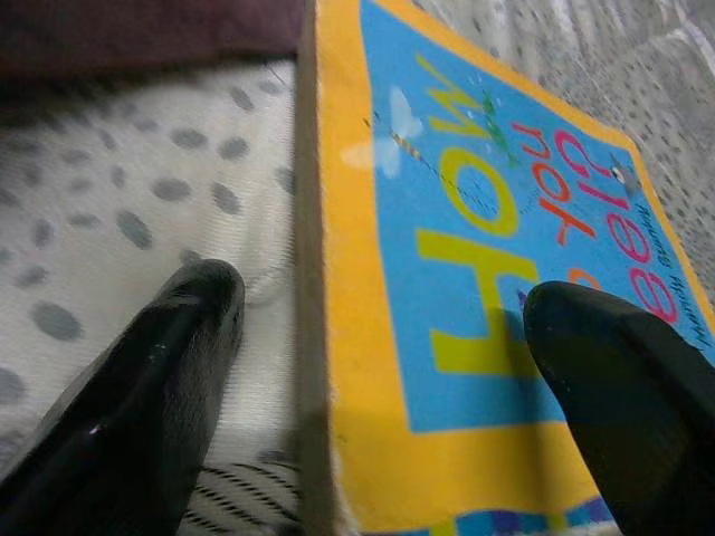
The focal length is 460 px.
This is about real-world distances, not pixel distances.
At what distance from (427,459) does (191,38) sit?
0.101 meters

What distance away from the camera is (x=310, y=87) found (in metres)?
0.118

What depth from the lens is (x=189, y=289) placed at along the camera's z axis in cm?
8.4

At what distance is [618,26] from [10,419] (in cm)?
40.8

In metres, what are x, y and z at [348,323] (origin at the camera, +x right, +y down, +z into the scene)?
(-0.002, 0.011, 0.089)

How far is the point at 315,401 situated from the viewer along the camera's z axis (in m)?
0.084

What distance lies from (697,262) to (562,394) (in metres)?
0.196

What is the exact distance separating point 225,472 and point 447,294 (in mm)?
60

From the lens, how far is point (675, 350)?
2.57 inches

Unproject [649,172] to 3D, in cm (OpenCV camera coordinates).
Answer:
(15.9, -5.1, 24.7)

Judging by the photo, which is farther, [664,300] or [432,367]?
[664,300]

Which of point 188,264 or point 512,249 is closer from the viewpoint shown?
point 188,264

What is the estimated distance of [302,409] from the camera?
90mm

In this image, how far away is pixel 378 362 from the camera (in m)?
0.088

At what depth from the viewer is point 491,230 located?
0.127 meters

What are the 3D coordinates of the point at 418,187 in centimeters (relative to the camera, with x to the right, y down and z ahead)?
(1.5, -2.1, 11.8)

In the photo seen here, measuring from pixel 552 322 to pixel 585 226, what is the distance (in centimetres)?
8.7

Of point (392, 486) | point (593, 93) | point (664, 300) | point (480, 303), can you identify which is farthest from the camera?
point (593, 93)

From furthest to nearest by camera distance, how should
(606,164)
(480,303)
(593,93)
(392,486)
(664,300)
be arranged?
(593,93) > (606,164) > (664,300) > (480,303) > (392,486)

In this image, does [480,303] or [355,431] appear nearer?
[355,431]

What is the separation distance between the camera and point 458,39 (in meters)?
0.171

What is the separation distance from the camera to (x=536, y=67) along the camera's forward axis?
0.219 metres

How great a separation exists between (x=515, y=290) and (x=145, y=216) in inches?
3.68
